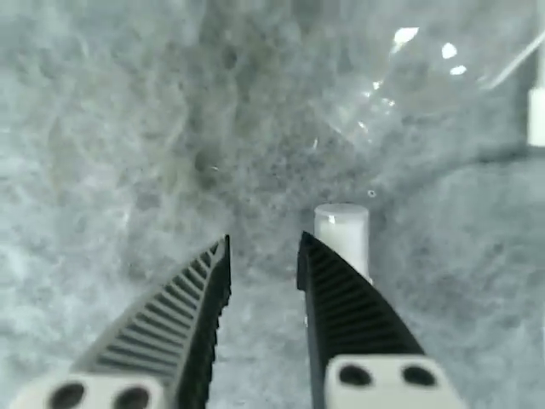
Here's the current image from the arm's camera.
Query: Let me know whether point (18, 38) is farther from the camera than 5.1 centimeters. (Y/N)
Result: Y.
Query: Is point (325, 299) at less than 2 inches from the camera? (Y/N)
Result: N.
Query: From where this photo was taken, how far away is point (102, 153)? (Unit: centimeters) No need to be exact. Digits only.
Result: 12
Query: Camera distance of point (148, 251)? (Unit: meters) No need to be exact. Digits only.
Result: 0.13
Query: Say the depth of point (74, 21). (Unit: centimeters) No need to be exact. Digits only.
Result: 11
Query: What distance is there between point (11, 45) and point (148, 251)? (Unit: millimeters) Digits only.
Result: 74
